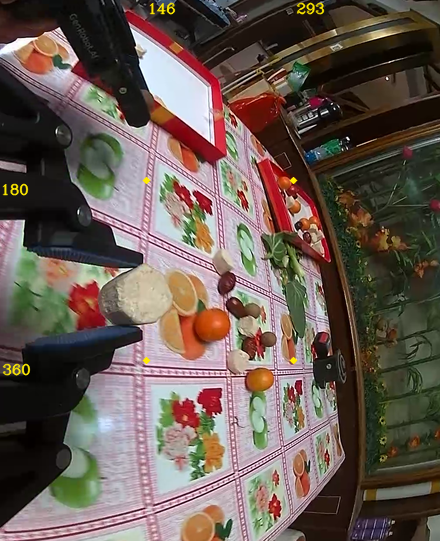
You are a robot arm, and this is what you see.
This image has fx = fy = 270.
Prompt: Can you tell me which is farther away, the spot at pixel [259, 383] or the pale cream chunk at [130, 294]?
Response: spot at pixel [259, 383]

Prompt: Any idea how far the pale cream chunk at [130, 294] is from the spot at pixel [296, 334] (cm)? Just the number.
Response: 42.2

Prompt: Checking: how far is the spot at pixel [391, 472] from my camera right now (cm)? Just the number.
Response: 85.0

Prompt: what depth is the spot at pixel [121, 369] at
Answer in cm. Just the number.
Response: 18.3

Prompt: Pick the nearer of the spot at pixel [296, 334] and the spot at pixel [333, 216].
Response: spot at pixel [296, 334]

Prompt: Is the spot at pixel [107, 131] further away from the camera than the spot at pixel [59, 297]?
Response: yes

